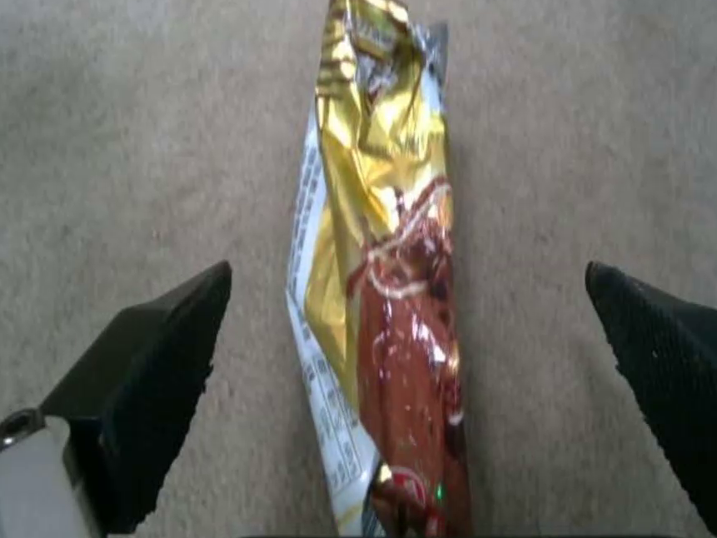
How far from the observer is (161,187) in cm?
18.2

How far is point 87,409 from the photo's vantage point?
73mm

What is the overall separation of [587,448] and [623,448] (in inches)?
0.55

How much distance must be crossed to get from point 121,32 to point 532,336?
0.751 feet

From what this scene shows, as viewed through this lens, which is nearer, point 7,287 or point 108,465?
point 108,465

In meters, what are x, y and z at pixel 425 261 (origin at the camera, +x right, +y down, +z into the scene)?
(0.020, -0.002, 0.123)

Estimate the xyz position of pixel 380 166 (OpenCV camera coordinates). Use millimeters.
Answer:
(7, -25, 132)

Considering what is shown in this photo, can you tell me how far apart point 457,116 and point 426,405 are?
124 mm

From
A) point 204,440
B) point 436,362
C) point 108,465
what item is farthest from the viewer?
point 204,440

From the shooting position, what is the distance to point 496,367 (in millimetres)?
156

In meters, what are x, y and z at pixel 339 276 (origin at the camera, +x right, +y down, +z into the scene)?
(-0.006, 0.002, 0.128)

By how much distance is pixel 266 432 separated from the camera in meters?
0.149

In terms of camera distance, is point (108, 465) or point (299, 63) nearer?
point (108, 465)

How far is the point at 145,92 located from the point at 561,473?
22.1 centimetres

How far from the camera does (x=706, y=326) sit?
0.084 metres

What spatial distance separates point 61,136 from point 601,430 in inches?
9.80

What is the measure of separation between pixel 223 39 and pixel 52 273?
11.5 cm

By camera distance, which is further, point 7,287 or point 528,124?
point 528,124

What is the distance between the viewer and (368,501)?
0.113m

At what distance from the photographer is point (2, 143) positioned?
0.619 ft

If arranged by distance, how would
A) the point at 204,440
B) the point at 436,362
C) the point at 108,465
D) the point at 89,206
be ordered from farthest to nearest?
the point at 89,206 > the point at 204,440 > the point at 436,362 > the point at 108,465

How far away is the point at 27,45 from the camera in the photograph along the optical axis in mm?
210

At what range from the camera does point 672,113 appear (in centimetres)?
20.2
